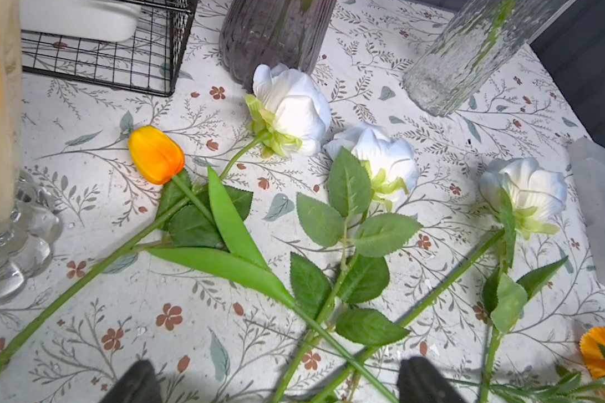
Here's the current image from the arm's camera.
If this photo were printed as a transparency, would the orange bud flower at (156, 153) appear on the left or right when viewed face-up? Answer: Left
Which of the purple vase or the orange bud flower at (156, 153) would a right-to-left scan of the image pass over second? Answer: The orange bud flower
